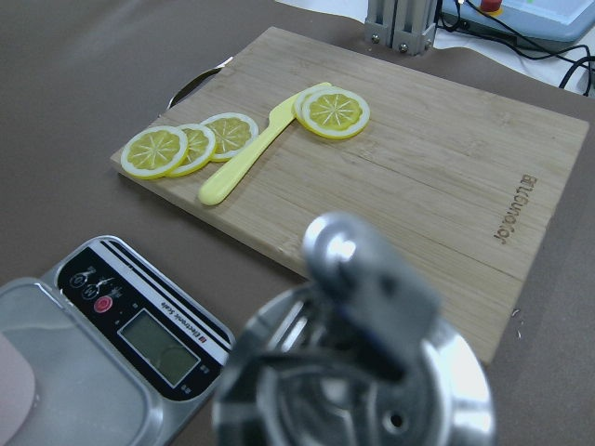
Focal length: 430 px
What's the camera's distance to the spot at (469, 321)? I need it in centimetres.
25.9 cm
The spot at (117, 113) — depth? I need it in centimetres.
43.2 cm
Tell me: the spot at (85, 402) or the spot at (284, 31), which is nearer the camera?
the spot at (85, 402)
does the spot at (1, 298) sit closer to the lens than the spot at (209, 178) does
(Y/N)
Y
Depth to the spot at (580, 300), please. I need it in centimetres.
27.9 cm
